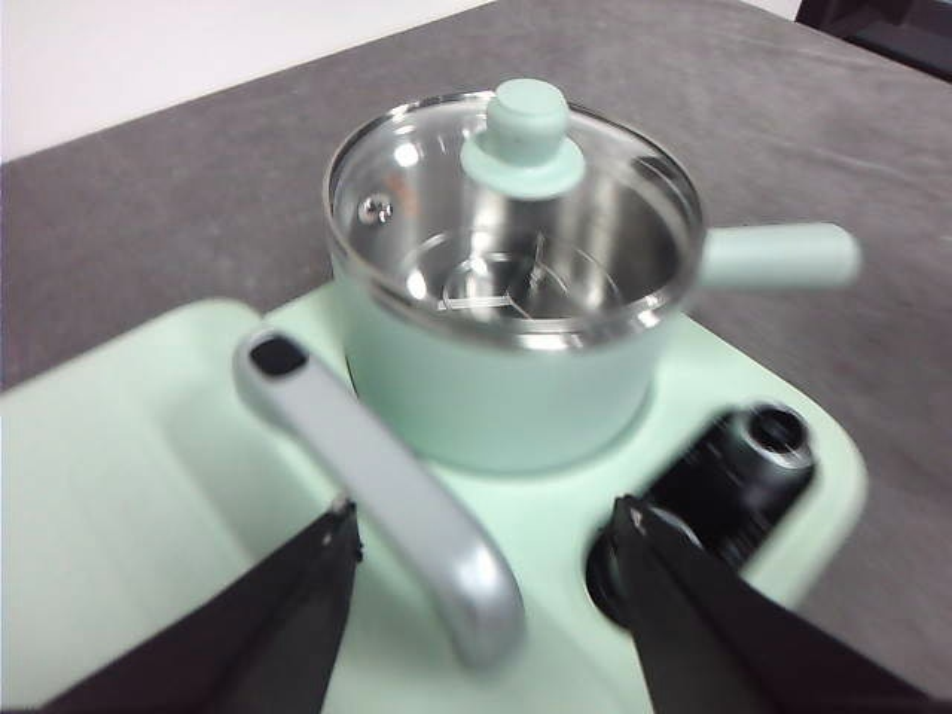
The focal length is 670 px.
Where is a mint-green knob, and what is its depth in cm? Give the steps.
Position in the image: (524, 156)
Edges: (506, 193), (558, 90)
Size in pixels = sqrt((558 - 506)**2 + (193 - 90)**2) = 115 px
Physical size ~ 4.3 cm
Distance = focal length * physical size / size in pixels = 670 * 4.3 / 115 = 25.1 cm
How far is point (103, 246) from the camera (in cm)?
45.3
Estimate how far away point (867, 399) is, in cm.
41.1
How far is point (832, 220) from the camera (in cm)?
53.2
